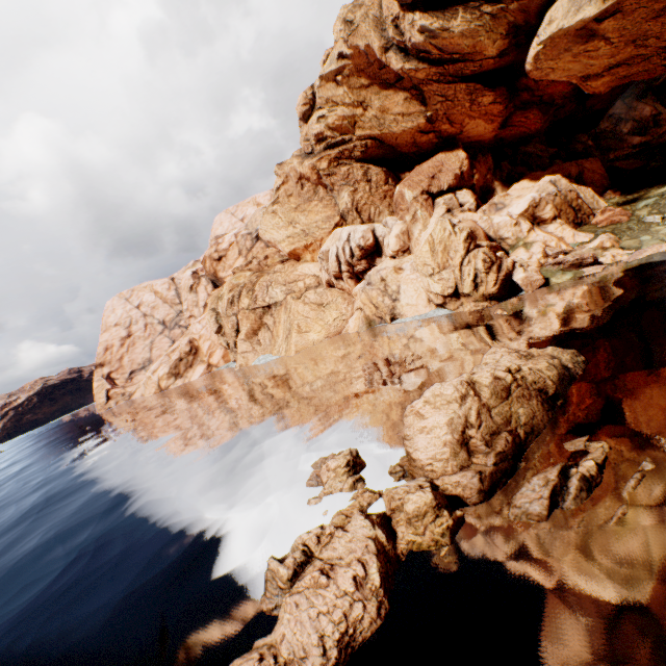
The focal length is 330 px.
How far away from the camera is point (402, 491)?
9492 millimetres

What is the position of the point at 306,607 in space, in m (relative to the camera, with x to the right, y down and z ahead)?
(-0.59, 6.05, 7.34)

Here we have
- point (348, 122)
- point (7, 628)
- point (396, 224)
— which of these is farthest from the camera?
point (348, 122)

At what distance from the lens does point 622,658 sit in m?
5.11

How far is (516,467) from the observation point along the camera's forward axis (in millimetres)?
9648

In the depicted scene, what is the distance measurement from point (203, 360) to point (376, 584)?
6596cm

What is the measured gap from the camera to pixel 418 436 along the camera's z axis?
10.6 m

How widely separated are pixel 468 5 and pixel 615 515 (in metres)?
34.3

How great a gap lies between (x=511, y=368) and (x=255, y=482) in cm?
1180

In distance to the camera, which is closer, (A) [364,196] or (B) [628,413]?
(B) [628,413]

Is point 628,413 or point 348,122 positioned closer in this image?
point 628,413

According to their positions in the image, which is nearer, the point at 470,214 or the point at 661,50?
the point at 661,50

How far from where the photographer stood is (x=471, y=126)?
37.1 meters

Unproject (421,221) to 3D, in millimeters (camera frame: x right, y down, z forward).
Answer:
(9769, -12283, 36562)

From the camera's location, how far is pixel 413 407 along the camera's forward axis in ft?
36.4

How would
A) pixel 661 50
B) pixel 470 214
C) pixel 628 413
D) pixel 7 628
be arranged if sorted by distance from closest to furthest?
pixel 628 413 < pixel 7 628 < pixel 661 50 < pixel 470 214

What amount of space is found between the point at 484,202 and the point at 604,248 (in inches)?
677

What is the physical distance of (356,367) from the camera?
26719 millimetres

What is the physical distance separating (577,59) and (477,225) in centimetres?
1371

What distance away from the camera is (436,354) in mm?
22109

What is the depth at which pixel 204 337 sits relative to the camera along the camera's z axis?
69.8 m

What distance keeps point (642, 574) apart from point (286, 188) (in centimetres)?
5794

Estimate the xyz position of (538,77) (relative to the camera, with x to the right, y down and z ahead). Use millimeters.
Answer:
(17069, -21218, 27656)
